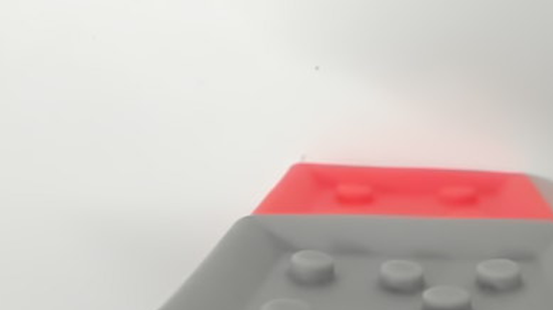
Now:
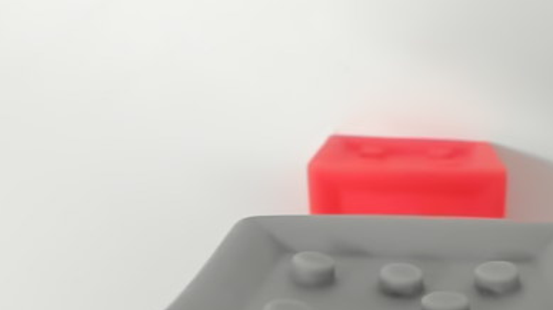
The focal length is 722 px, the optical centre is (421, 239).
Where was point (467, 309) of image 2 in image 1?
moved
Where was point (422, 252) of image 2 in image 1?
moved
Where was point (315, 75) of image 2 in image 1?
[269, 76]
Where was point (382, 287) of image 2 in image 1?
moved
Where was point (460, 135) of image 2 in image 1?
[485, 165]
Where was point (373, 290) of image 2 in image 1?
moved
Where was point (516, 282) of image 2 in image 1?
moved
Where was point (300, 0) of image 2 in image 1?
out of view
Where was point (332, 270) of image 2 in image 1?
moved
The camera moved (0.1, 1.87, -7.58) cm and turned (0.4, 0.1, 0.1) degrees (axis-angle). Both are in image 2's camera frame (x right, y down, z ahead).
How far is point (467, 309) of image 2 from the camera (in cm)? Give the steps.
Match in image 1: it moved, so can't triangulate
Depth ~ 8.3 cm
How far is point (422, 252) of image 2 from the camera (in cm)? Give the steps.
Match in image 1: it moved, so can't triangulate
Depth ~ 10.3 cm
